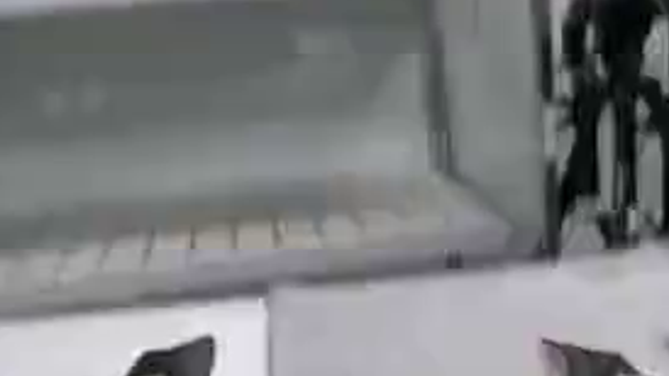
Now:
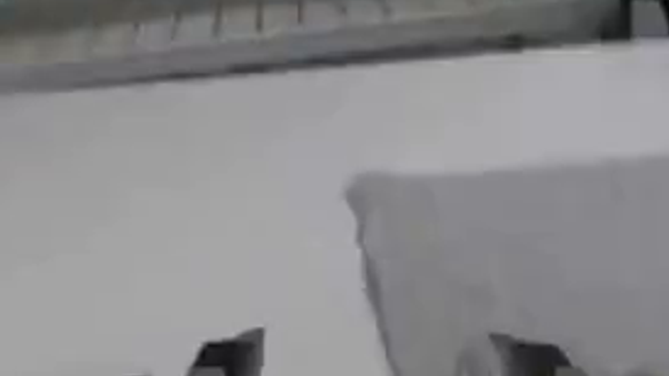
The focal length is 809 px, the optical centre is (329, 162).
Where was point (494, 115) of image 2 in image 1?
[414, 347]
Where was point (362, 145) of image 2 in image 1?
out of view
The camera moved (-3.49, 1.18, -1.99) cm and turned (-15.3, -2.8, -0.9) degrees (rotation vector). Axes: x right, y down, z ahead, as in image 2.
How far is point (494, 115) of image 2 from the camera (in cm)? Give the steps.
In image 1: (414, 347)
Lens distortion: small
Corrected for the turn = (414, 347) rotated by (15.3, 2.8, 0.9) degrees = (451, 130)
Shift in x = 451 - 494 = -43 px
Pixels from centre = 451 - 329 = 122 px
Depth = (focal length · move right - pixels from centre · move ahead) / shift = (809 · (-3.49) - 122 · (-1.99)) / (-43) = (-2823.41 - (-242.78)) / (-43) = -2580.63 / (-43) = 60.0 cm
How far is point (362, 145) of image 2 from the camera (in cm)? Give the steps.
In image 1: out of view, so can't triangulate
Estimated depth ≈ 56.3 cm
